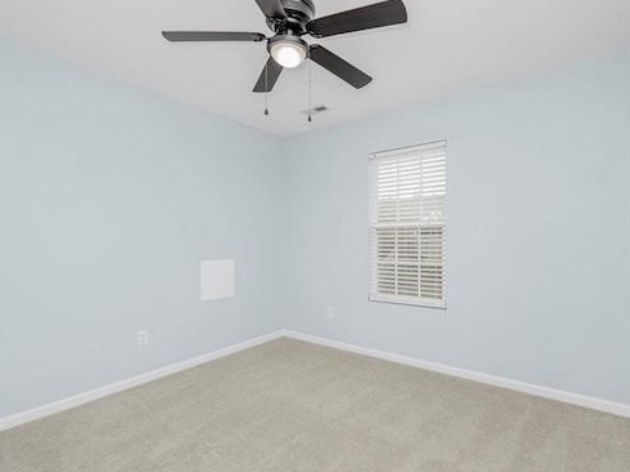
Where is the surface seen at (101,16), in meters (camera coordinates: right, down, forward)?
(-1.29, -1.33, 2.20)

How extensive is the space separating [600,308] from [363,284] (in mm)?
2075

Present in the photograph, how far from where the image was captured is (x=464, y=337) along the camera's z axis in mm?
3051

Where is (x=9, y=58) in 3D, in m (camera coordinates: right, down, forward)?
(-2.06, -1.19, 2.46)

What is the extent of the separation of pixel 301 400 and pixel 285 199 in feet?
8.52

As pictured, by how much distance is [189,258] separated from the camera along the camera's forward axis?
11.5 feet

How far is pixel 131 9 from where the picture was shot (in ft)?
6.99

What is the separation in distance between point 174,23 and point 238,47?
408mm

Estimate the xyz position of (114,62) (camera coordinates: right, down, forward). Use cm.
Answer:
(-153, -133, 277)

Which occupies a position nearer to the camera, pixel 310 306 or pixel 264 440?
pixel 264 440

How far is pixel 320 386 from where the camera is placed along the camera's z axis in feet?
9.61

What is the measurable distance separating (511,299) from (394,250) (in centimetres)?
121

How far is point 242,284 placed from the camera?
4005 millimetres

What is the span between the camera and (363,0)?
200 cm

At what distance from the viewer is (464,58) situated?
2585 millimetres

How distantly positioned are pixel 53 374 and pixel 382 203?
10.6ft

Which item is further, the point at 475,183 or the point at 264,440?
the point at 475,183

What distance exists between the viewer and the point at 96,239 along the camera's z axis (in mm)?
2845

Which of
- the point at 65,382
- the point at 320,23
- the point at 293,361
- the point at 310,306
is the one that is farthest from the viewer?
the point at 310,306

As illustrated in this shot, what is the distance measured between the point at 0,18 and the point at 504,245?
12.7 ft

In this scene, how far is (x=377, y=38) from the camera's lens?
2.34 meters

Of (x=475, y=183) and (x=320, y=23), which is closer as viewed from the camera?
(x=320, y=23)

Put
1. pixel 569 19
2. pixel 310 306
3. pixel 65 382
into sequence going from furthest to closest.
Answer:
pixel 310 306 > pixel 65 382 > pixel 569 19
